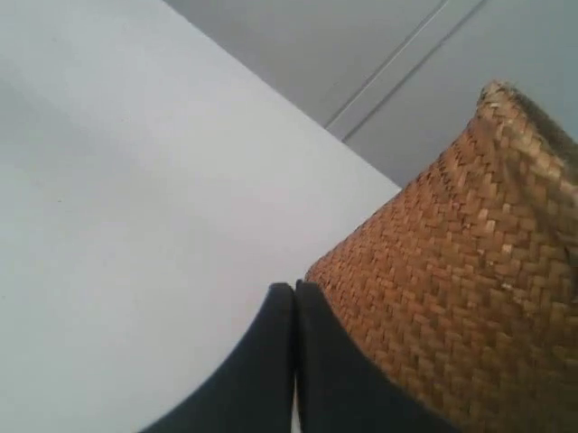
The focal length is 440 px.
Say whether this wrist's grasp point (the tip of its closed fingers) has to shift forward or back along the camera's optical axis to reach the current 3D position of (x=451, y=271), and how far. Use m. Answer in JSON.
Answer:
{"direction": "forward", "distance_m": 0.130}

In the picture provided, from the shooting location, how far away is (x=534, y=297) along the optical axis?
0.700ft

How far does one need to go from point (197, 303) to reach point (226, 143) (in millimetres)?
237

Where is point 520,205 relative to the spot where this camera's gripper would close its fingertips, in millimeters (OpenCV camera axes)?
(112, -28, 99)

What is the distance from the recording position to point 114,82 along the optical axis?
0.45 m

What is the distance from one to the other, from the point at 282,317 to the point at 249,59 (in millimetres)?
674

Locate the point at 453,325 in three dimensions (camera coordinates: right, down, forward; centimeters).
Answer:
(9.1, 7.0, 24.4)

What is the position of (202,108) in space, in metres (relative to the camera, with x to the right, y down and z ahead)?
(-0.102, -0.106, 0.537)

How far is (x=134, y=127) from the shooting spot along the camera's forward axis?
41.9 centimetres

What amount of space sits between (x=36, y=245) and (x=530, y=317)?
0.911 feet

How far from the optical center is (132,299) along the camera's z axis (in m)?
0.29

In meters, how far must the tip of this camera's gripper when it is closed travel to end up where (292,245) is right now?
0.34

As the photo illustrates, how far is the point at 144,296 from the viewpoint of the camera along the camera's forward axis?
300 millimetres

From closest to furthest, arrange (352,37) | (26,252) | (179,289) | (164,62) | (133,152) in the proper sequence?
(26,252) → (179,289) → (133,152) → (164,62) → (352,37)

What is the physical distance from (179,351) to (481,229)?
19.9 cm

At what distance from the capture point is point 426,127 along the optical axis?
0.70 m

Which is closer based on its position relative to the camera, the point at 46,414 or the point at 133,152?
the point at 46,414

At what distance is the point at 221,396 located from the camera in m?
0.07

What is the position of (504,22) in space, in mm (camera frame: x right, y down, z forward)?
(289, -232, 597)

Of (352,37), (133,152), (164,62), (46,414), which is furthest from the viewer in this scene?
(352,37)

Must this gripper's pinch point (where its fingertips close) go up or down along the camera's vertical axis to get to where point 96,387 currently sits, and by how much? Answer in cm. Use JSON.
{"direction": "down", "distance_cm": 7.1}

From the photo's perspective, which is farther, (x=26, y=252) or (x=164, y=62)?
(x=164, y=62)

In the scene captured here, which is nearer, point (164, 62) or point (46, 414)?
point (46, 414)

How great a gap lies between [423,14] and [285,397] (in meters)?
0.66

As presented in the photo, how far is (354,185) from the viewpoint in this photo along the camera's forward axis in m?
0.69

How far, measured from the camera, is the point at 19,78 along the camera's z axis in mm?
362

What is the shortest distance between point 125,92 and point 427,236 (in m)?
0.33
